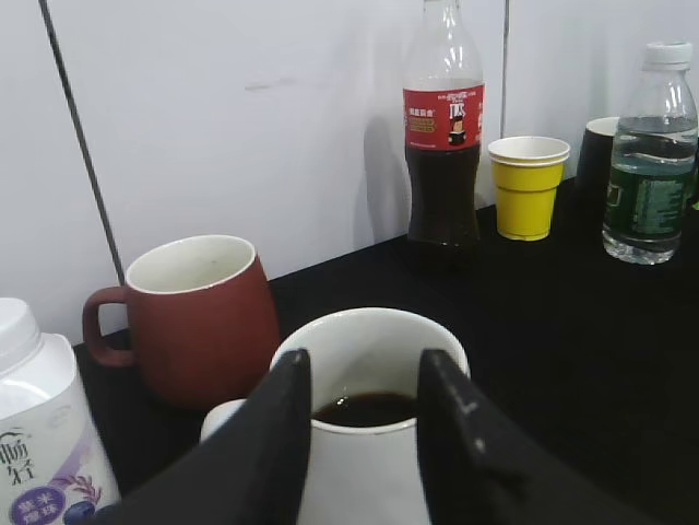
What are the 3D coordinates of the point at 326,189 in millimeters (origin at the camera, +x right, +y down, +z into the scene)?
(-21, -49, 476)

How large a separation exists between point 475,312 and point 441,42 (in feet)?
0.67

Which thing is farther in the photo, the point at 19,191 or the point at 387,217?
the point at 387,217

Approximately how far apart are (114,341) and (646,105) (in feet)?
1.45

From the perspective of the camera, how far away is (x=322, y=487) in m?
0.20

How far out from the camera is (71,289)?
1.289 feet

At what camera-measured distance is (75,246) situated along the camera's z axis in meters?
0.39

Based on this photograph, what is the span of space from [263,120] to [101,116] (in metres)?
0.12

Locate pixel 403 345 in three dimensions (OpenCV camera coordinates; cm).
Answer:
(2.5, 4.7, 25.2)

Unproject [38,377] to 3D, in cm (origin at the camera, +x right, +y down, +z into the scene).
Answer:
(-12.1, 5.2, 21.1)

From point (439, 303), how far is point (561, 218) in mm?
211

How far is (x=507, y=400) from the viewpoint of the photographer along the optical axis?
12.24 inches

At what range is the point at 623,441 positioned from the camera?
0.28m

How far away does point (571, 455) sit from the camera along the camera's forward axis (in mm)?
271

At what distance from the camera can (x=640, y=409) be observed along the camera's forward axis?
0.30 metres

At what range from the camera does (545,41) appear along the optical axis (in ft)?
1.85

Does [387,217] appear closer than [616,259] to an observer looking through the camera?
No

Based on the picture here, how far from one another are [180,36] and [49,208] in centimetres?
14.9

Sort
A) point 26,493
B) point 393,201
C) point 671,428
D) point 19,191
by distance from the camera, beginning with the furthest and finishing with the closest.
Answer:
point 393,201 > point 19,191 > point 671,428 > point 26,493

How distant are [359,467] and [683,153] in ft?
1.20

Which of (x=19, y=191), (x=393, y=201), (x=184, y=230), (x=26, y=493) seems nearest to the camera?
(x=26, y=493)

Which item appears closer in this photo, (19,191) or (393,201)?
(19,191)

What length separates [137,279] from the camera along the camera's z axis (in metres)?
0.32
